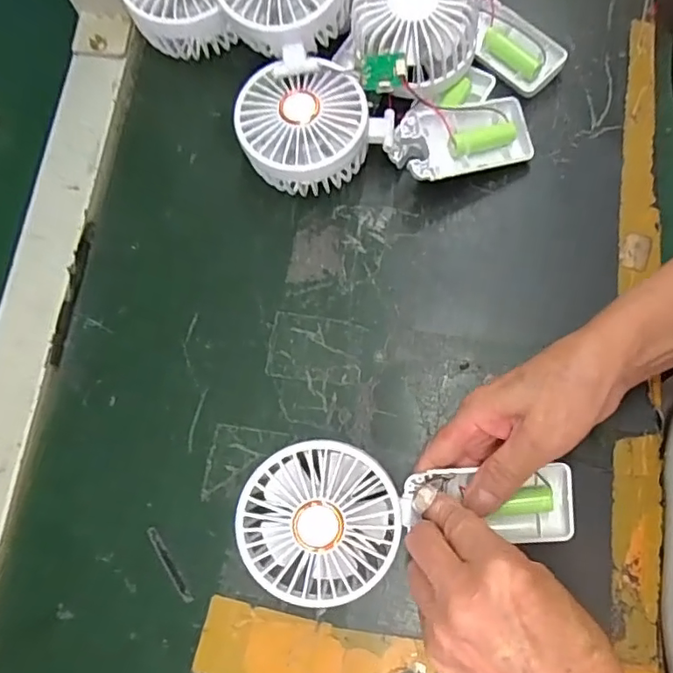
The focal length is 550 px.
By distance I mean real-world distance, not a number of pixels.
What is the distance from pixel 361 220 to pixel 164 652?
0.995ft

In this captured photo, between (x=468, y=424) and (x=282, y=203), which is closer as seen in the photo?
(x=468, y=424)

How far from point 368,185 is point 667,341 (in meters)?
0.231

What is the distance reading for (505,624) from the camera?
0.217 meters

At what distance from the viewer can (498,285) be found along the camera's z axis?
0.380 metres

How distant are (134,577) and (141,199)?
261 mm

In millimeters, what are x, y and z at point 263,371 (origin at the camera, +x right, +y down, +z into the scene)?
(-46, 25, 380)

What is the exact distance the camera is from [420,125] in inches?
15.13

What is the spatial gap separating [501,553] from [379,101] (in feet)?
1.036

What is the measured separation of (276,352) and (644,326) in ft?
0.749

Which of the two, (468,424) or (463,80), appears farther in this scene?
(463,80)

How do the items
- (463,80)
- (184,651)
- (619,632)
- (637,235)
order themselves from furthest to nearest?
(463,80) → (637,235) → (184,651) → (619,632)

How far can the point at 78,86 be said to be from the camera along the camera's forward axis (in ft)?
1.483

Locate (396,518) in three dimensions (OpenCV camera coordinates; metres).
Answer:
(0.034, 0.100, 0.293)

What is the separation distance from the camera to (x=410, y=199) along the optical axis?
1.331 ft

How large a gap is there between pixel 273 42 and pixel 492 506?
1.074 ft

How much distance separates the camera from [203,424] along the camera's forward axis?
1.223 feet

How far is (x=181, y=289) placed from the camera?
0.409 meters

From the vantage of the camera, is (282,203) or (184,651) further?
(282,203)

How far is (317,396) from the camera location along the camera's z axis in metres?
0.368

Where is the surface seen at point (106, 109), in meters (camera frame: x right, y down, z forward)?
(-0.162, -0.161, 0.449)

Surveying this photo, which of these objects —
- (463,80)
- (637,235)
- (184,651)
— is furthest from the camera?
(463,80)

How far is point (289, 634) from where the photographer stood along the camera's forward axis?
0.320m
